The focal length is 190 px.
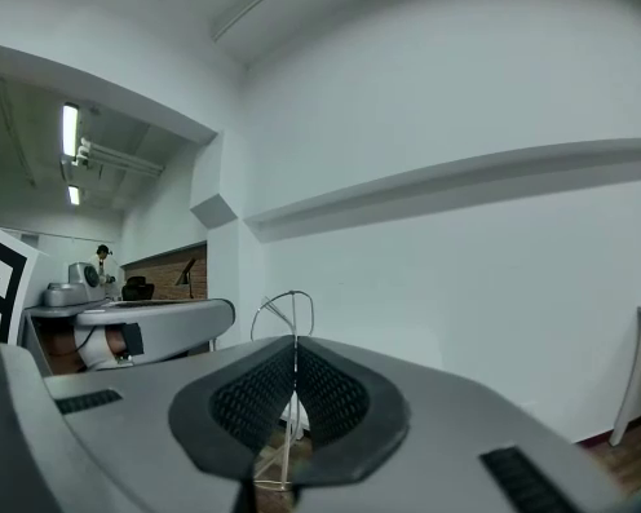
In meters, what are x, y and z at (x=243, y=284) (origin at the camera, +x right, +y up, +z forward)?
(-0.467, -0.179, 1.136)

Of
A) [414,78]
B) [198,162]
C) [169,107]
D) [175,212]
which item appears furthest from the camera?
[175,212]

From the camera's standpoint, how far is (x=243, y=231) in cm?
117.3

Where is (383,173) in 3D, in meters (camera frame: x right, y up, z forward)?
(0.266, 0.341, 0.762)

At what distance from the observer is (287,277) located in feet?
3.834

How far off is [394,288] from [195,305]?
2.868 feet

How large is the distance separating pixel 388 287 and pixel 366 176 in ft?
1.667

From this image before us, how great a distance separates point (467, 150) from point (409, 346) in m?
0.851

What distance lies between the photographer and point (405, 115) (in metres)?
0.716

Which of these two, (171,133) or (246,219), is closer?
(246,219)

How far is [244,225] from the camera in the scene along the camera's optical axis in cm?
118.3

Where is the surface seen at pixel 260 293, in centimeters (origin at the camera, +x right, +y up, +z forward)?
(-39.0, -24.9, 123.4)

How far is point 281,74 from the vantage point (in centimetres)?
111.9

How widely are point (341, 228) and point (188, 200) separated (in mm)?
1660

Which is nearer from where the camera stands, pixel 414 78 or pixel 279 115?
pixel 414 78

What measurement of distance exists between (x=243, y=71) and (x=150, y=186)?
257.0 cm

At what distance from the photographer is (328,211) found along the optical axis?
105.2cm

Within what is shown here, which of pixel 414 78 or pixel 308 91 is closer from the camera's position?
pixel 414 78

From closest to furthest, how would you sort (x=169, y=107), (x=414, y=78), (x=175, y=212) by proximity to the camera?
(x=414, y=78)
(x=169, y=107)
(x=175, y=212)

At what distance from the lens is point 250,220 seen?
118.2 centimetres

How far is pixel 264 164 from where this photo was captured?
3.615ft

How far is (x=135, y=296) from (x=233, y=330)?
1903 millimetres

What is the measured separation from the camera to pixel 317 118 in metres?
0.938
